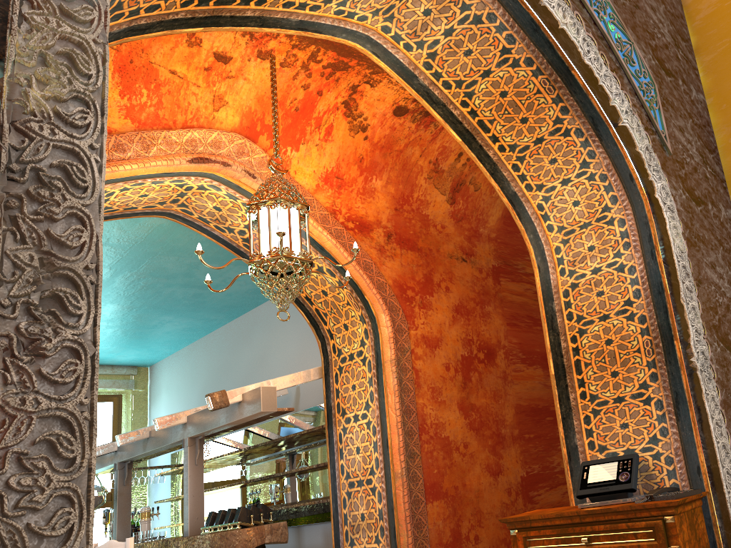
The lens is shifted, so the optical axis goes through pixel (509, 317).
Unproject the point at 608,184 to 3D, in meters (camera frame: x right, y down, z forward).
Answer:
(0.73, -1.03, 4.69)

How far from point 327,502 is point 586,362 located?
4.50m

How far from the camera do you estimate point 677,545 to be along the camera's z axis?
374 cm

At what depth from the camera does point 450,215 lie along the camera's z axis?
7.64 metres

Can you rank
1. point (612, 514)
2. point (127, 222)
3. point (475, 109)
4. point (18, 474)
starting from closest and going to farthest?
point (18, 474) < point (612, 514) < point (475, 109) < point (127, 222)

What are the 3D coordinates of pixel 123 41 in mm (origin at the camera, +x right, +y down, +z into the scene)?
(-1927, -1353, 2981)

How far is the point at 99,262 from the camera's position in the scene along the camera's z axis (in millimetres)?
1491

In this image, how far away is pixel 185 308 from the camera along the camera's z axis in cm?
899

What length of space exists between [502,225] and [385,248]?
2075 millimetres

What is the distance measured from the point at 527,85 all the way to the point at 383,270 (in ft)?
9.84

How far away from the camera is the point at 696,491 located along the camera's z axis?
13.0 feet

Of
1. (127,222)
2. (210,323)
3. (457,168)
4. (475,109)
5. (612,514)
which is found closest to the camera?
(612,514)

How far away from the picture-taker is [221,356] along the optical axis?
32.8ft

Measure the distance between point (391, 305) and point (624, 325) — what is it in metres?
2.97

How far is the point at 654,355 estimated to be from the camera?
174 inches

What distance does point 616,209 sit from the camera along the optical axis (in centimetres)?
472

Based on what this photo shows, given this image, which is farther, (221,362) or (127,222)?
(221,362)

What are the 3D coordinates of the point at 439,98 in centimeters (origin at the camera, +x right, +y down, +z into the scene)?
(-58, -165, 458)

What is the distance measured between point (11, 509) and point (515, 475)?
648cm

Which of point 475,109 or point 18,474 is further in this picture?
point 475,109

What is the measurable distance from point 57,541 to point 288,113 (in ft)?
17.1

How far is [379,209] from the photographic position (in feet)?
22.4

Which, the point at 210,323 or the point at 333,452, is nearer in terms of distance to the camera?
the point at 333,452
